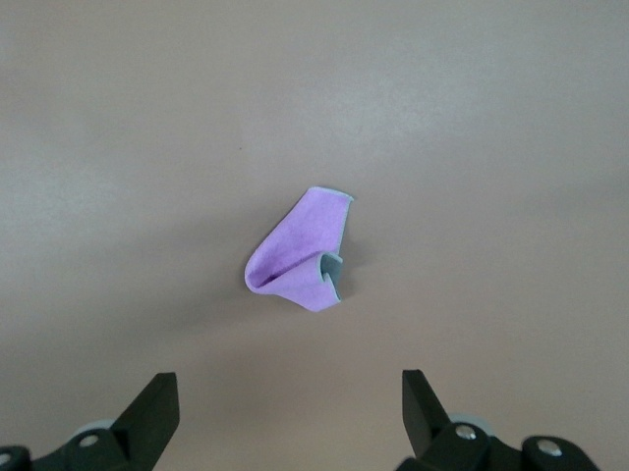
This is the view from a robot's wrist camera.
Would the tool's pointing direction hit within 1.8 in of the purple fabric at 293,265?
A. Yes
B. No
A
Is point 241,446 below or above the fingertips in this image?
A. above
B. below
B
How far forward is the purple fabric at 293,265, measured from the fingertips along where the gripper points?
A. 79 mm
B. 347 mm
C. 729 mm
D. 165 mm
B
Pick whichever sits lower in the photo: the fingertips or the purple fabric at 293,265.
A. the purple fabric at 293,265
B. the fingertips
B
